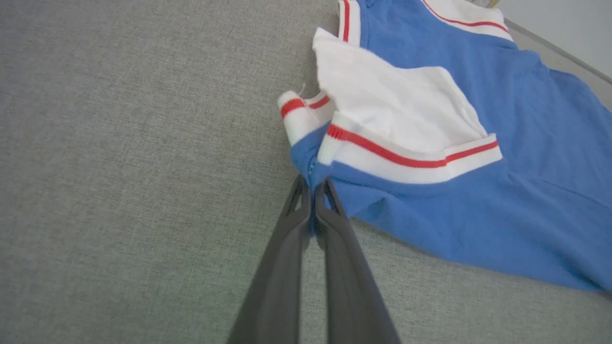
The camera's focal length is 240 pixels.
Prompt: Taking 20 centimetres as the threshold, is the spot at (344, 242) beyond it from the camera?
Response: no

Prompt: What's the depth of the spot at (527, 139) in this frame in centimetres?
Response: 20.9

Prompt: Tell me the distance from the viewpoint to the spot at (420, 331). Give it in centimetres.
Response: 14.4

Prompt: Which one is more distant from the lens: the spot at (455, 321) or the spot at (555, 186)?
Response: spot at (555, 186)

